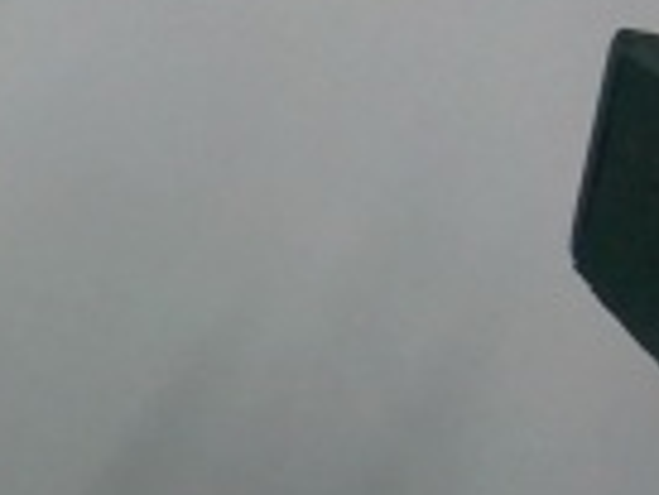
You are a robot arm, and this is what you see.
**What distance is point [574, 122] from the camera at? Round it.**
7 inches

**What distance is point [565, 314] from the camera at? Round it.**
6 inches

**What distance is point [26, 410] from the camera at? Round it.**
6 inches

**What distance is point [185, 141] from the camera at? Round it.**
7 inches

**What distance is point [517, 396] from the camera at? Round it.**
6 inches

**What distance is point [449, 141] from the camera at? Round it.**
7 inches

